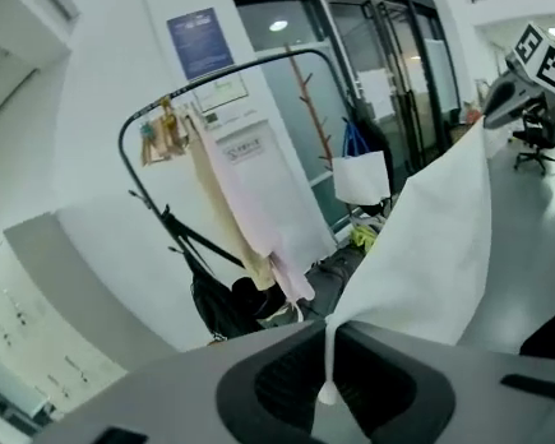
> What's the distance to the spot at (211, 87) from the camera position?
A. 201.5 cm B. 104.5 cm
B. 104.5 cm
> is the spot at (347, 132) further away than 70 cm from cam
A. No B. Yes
B. Yes
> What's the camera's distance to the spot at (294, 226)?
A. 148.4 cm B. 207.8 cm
A. 148.4 cm
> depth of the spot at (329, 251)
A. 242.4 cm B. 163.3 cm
B. 163.3 cm
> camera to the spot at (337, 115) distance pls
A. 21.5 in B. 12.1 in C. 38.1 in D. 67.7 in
D. 67.7 in
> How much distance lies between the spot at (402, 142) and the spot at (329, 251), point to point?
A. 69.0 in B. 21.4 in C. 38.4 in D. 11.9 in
A. 69.0 in
